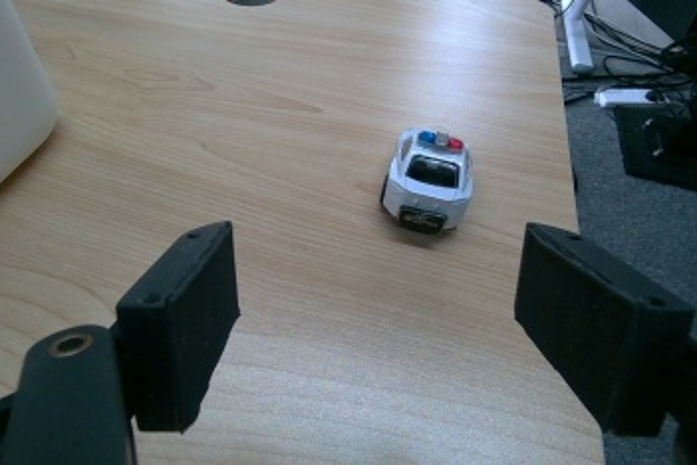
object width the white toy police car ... 1.6 inches.
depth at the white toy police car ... 7.8 inches.
